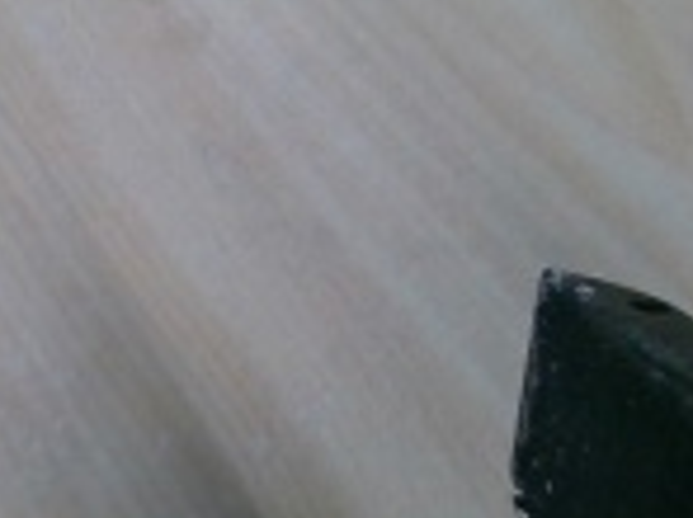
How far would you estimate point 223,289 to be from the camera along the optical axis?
0.153m

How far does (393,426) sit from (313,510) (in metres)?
0.017

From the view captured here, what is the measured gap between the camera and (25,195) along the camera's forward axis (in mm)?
153

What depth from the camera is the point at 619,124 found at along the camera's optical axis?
0.170 m

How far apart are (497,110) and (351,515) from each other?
66 millimetres

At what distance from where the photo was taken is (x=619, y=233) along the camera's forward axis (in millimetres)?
164

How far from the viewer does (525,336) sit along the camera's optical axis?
0.516ft

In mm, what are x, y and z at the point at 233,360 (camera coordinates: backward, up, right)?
(-150, -15, -17)

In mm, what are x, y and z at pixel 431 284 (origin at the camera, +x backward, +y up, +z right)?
(-158, -4, 12)

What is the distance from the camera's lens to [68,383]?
0.477ft

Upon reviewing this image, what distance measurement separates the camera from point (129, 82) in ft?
0.527

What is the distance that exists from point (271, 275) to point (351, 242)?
0.013 meters

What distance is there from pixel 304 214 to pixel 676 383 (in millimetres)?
82

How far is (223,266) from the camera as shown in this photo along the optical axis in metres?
0.154

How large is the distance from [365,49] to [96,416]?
2.83 inches

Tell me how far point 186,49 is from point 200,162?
2.0 centimetres

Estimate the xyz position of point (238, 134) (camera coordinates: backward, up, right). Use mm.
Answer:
(-161, 20, -17)

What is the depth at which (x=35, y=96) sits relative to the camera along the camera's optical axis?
0.518ft
